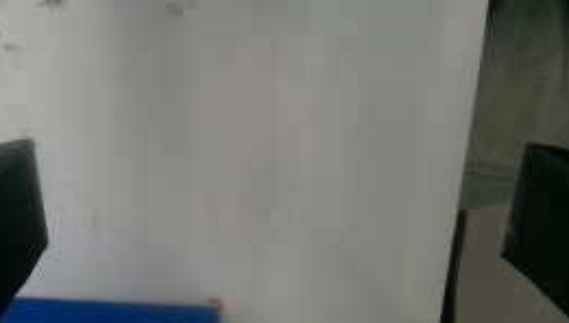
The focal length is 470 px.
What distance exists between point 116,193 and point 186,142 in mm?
56

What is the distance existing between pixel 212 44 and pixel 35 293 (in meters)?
0.208

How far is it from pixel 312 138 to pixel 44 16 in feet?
0.541

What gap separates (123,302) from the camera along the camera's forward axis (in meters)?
0.312

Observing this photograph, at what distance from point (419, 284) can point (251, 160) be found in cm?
13.5

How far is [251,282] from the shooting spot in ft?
1.014

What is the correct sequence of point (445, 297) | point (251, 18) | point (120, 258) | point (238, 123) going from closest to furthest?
point (251, 18)
point (238, 123)
point (120, 258)
point (445, 297)

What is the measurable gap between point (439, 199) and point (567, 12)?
208 millimetres

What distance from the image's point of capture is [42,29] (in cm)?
24.6

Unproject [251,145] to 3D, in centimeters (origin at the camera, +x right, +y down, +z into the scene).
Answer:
(-2.0, -1.0, 27.5)

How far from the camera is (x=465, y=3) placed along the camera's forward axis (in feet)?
0.827

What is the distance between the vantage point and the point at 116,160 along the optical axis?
0.275 m

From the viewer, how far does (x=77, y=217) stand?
28.8cm

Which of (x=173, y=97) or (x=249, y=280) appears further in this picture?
(x=249, y=280)

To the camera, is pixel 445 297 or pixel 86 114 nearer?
pixel 86 114

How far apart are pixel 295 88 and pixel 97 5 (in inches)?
4.62

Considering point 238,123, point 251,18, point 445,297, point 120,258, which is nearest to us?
point 251,18

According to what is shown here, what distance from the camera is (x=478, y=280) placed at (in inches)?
44.08

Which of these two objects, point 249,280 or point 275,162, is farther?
point 249,280

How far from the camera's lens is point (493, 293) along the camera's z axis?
44.67 inches

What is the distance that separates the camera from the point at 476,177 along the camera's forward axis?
0.414 metres

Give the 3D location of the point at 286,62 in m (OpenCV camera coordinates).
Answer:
(0.001, -0.054, 0.259)

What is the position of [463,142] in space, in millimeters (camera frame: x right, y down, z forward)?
(100, -11, 280)
